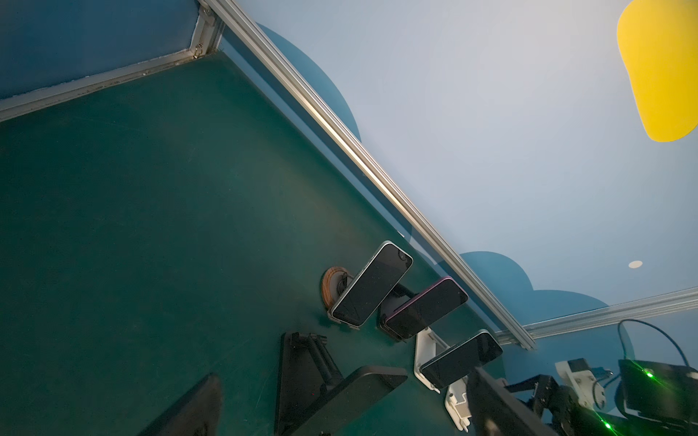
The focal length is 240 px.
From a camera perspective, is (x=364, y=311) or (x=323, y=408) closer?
(x=323, y=408)

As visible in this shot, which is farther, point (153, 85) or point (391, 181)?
point (391, 181)

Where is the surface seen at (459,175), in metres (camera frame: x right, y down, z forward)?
(0.255, -0.115, 0.545)

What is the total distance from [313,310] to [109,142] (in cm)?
32.0

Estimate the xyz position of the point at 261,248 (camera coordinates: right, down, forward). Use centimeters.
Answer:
(-12.3, 2.5, 35.8)

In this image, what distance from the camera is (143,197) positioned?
0.923 feet

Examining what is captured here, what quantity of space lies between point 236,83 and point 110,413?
1.585ft

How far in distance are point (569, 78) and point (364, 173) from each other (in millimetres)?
375

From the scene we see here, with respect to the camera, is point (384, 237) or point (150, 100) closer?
point (150, 100)

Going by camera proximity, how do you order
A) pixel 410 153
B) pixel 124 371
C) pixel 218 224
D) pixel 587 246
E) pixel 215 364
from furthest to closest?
pixel 587 246, pixel 410 153, pixel 218 224, pixel 215 364, pixel 124 371

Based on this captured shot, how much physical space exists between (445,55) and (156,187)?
1.574 ft

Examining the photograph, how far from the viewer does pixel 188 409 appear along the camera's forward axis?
70 mm

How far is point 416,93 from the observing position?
465 millimetres

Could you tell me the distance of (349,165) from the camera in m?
0.57

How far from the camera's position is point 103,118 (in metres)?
0.29

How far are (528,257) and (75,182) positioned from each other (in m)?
0.86

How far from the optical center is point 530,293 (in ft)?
2.36

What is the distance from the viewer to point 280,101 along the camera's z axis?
515 mm

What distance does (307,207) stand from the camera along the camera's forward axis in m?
0.46

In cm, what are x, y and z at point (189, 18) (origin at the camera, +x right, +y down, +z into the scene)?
(-27.0, -34.4, 42.2)

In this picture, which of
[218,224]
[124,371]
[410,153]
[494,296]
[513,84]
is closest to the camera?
[124,371]

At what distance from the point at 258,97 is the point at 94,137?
11.24 inches

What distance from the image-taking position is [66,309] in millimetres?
207
